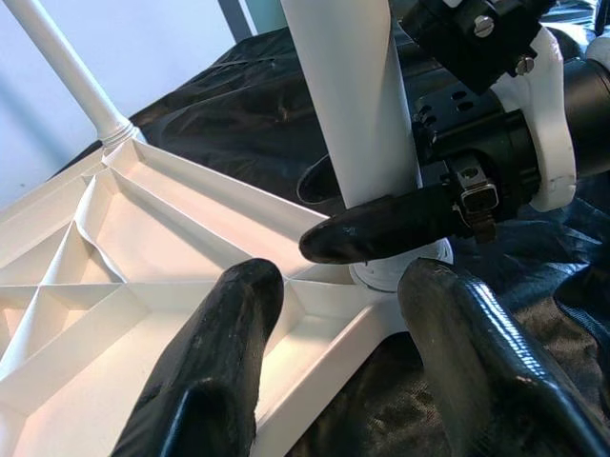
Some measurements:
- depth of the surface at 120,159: 430 mm
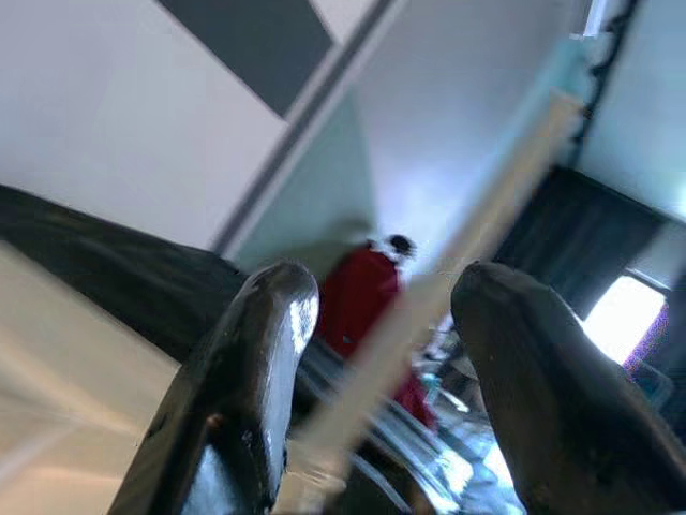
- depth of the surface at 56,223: 766 mm
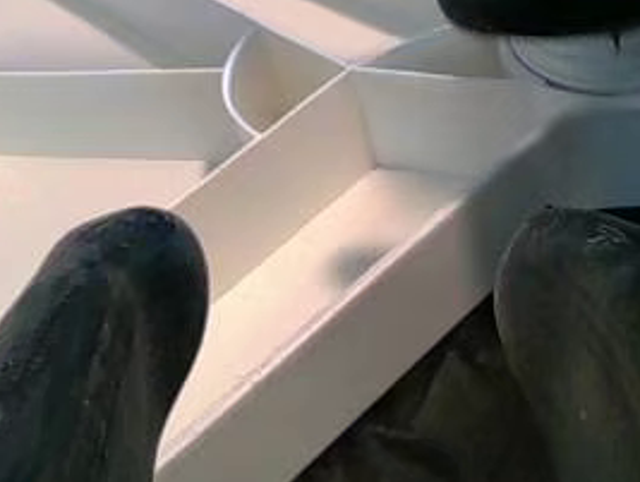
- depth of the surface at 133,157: 239 mm
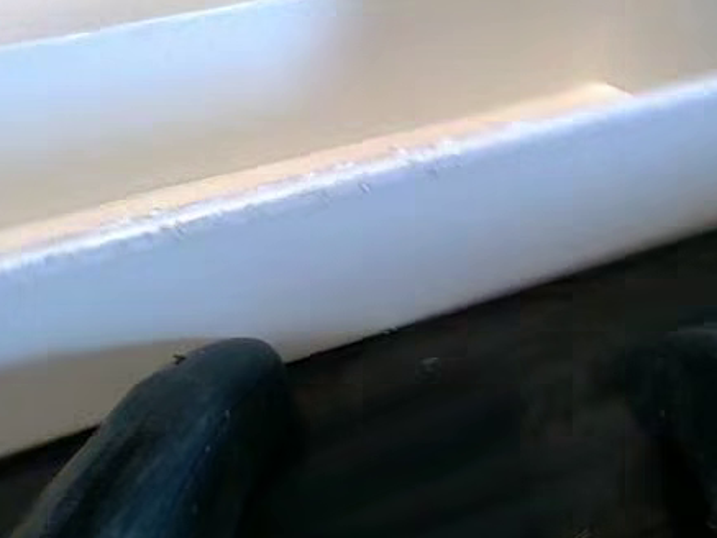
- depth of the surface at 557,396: 101 mm
